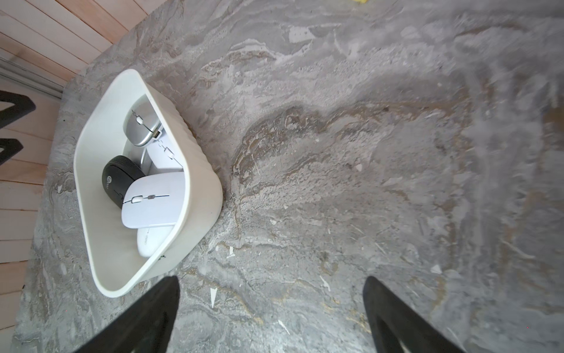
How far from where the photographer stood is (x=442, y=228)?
0.475 feet

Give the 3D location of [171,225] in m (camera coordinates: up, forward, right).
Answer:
(-0.051, 0.210, -0.105)

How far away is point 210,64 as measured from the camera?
11.88 inches

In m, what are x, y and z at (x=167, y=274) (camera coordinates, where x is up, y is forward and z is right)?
(-0.121, 0.255, -0.133)

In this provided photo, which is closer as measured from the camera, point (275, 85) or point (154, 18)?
point (275, 85)

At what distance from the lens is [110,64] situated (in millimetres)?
472

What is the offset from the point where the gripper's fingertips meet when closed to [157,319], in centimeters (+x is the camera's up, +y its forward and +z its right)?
(-0.4, -1.6, -4.6)

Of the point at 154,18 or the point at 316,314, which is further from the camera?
the point at 154,18

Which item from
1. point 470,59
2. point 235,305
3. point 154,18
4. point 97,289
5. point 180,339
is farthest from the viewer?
point 154,18

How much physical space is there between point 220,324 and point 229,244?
75 millimetres

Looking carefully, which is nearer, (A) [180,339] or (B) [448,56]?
(B) [448,56]

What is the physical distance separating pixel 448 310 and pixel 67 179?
679 millimetres

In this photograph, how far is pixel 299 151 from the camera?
20.6 centimetres

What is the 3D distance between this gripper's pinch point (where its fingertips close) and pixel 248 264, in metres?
0.12

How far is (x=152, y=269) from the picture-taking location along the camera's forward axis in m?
0.19

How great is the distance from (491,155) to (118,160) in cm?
39.2

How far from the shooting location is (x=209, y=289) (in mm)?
223

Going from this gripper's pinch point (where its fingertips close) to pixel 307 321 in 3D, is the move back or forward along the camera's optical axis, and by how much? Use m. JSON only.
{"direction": "forward", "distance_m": 0.077}

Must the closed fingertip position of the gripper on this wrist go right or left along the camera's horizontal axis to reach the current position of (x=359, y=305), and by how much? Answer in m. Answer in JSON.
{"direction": "right", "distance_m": 0.071}

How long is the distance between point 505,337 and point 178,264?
0.29 metres

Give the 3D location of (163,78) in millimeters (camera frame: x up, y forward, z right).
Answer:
(159, 354, -193)

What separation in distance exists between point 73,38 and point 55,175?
326mm

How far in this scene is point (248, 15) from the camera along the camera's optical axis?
285mm

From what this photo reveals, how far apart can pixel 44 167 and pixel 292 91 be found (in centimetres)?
74.3

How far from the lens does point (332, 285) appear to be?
16.9 centimetres

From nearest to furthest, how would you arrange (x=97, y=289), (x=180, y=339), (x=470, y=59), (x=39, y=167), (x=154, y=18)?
(x=470, y=59) → (x=180, y=339) → (x=97, y=289) → (x=154, y=18) → (x=39, y=167)

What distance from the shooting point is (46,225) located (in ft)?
1.50
